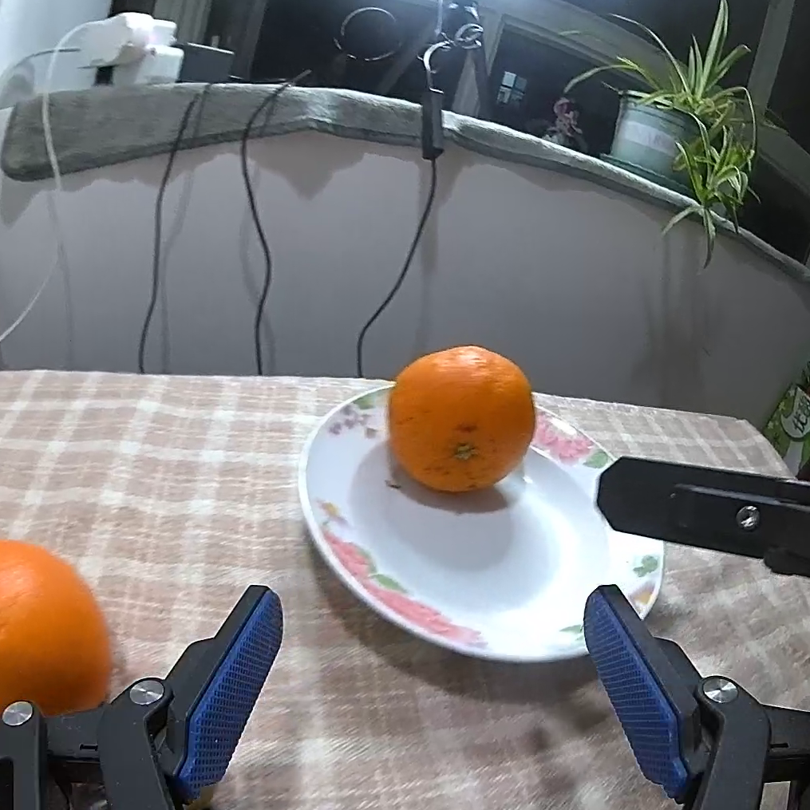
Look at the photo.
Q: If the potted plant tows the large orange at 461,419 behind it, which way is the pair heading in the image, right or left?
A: right
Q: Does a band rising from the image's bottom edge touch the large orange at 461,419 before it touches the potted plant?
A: yes
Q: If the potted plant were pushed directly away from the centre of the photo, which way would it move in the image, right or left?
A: right
